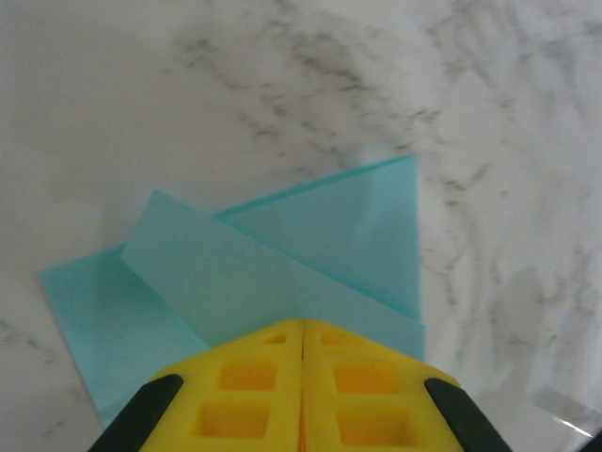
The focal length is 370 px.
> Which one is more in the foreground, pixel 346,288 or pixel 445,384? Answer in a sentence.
The nearer to the camera, of pixel 346,288 and pixel 445,384, is pixel 445,384.
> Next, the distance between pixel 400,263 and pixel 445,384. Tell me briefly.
Straight-line distance, pixel 400,263 to pixel 445,384: 6.8 cm.
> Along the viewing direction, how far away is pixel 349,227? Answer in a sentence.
The camera's distance to pixel 349,227 comes out to 11.2 cm.
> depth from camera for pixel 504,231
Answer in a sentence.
From where the picture was taken, pixel 504,231 is about 16.4 cm away.
